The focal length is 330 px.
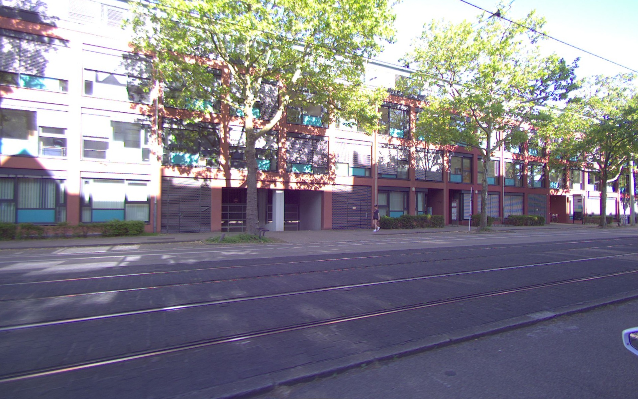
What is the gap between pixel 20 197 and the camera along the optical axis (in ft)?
53.3

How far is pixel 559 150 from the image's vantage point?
3117 centimetres

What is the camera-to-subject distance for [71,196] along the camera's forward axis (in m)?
16.7

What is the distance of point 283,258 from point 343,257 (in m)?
1.61

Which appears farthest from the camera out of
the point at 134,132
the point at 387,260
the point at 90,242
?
the point at 134,132

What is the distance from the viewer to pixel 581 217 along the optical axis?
35.4m

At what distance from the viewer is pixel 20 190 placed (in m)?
16.2

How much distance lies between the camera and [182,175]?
19230mm

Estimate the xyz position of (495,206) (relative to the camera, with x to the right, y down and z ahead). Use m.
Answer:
(16.91, 0.41, 31.78)

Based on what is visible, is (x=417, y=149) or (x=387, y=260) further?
(x=417, y=149)

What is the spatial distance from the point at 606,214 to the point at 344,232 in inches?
1424

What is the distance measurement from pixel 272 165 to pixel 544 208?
3347 cm

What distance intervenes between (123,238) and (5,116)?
471 inches

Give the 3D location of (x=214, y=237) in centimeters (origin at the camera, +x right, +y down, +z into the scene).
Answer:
(-490, 159, 1505)

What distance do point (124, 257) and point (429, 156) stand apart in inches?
957

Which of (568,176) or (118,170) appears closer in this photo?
(118,170)

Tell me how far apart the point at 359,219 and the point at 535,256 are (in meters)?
15.9

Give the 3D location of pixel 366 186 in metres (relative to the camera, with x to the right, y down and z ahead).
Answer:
(3.46, -1.15, 24.96)

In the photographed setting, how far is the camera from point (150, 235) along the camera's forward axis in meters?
16.1

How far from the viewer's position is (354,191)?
24.5m

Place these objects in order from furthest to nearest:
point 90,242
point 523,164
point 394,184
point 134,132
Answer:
point 523,164, point 394,184, point 134,132, point 90,242

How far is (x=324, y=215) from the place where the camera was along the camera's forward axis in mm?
23291

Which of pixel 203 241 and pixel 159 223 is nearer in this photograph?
pixel 203 241
